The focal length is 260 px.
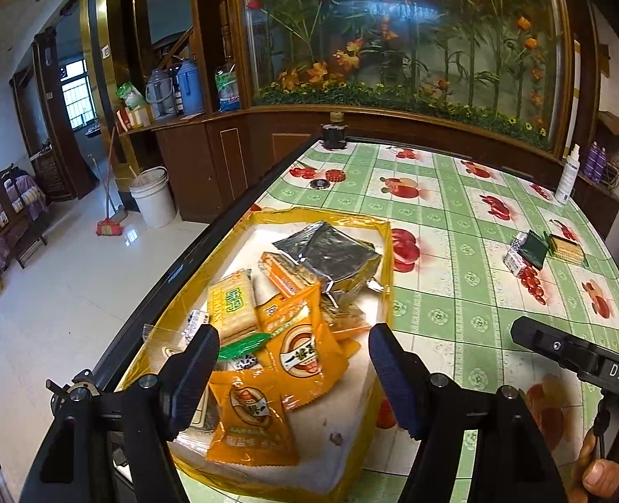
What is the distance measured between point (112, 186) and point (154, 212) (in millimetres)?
922

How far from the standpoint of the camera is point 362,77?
3.630 ft

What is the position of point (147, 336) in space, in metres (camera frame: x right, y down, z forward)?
(-0.140, 0.073, 0.188)

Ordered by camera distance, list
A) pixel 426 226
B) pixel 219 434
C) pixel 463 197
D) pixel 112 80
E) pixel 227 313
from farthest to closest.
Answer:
pixel 112 80, pixel 463 197, pixel 426 226, pixel 227 313, pixel 219 434

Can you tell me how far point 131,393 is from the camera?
0.059 meters

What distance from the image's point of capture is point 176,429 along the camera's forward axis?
0.057 meters

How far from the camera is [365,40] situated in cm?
95.0

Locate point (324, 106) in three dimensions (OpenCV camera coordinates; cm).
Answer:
(8.3, -72.9, 118.7)

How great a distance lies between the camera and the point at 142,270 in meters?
1.408

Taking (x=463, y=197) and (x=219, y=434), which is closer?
(x=219, y=434)

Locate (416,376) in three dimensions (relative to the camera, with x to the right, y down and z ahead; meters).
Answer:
(0.036, 0.041, 0.076)

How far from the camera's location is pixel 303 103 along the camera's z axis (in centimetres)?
124.0

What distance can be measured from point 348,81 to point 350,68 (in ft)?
0.264

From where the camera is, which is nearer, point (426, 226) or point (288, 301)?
point (288, 301)

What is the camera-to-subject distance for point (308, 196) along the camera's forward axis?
1.452 ft

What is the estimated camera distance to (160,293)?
0.272 m

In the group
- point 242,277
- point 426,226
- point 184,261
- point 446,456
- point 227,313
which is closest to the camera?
point 446,456

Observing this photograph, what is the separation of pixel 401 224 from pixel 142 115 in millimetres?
1821

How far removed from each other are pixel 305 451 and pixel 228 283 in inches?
6.87

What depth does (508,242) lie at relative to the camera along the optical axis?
337 mm

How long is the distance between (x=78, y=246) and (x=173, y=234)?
1064 mm

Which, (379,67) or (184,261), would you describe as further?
(379,67)

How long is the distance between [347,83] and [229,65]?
667 mm
